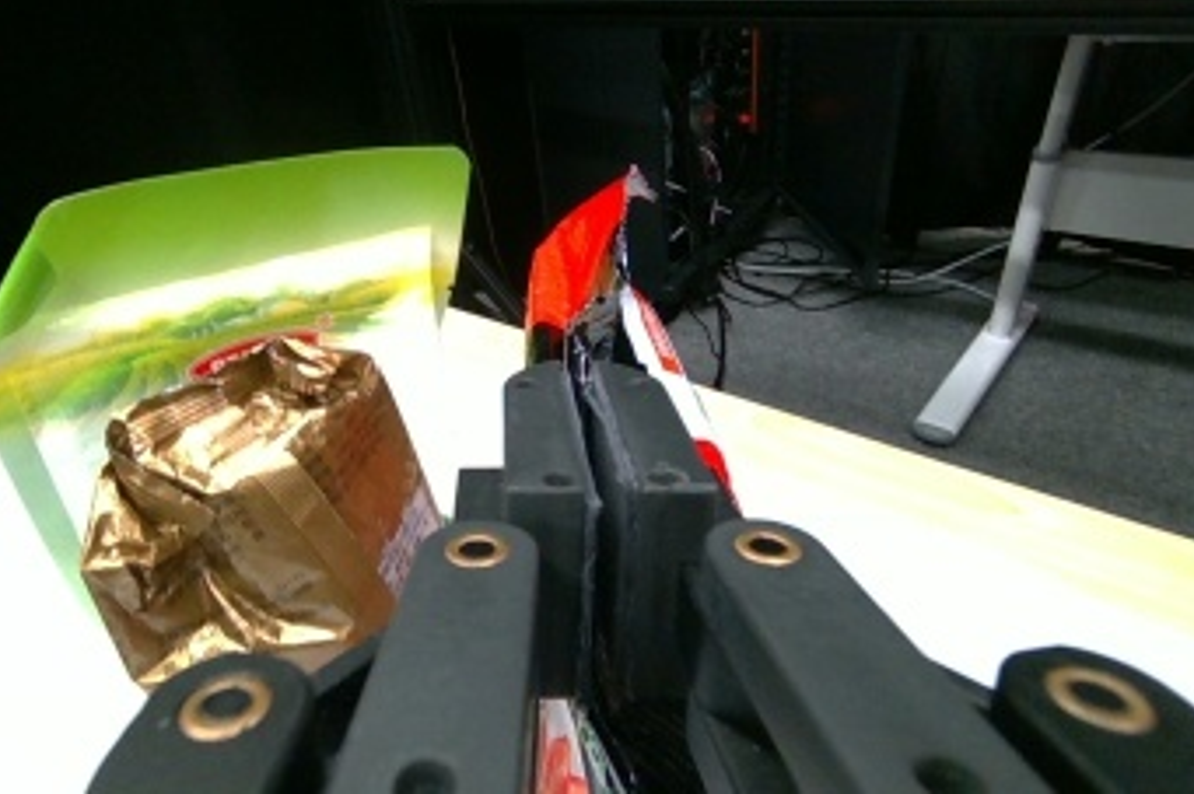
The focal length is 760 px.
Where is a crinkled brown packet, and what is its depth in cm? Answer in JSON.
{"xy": [264, 515], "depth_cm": 16.3}
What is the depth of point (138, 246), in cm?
21.4
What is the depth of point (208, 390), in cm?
16.9
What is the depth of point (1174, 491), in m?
1.168
